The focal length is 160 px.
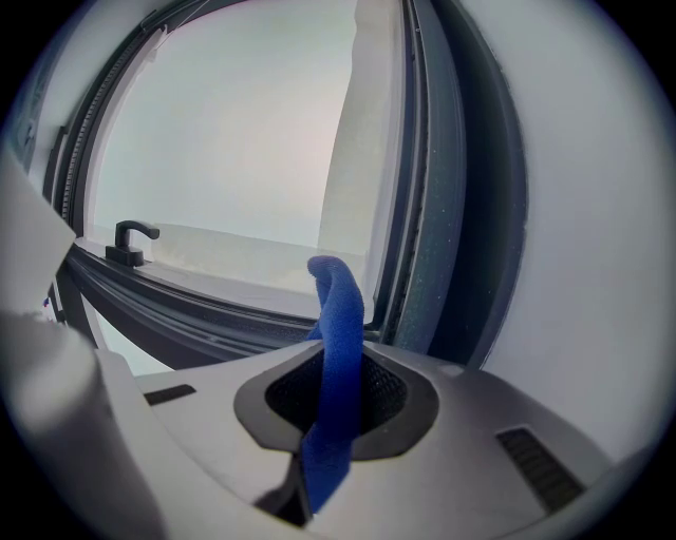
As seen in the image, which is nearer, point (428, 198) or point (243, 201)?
point (428, 198)

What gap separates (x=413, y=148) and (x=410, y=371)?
0.480 feet

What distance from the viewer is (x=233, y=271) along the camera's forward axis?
6.56 inches

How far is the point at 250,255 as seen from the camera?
16.3 centimetres

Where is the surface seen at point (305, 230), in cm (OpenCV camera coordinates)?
(-3.6, -3.6, 16.0)

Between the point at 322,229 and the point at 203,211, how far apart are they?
149 mm

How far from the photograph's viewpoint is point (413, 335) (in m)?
0.093

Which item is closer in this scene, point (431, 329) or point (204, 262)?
point (431, 329)

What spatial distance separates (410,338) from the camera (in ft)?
0.304

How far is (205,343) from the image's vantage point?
9.9 cm

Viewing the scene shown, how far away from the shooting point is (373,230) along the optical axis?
0.534 ft

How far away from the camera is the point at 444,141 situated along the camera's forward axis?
0.240 feet

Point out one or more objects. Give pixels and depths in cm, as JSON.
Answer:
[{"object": "cloth", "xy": [338, 327], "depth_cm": 8.5}]

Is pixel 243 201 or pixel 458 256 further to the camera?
pixel 243 201

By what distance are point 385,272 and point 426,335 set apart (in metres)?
0.056

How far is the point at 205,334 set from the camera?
102 millimetres

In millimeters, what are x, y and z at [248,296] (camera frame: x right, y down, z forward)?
(-91, 32, 144)

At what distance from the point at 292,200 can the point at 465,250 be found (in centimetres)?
15.5
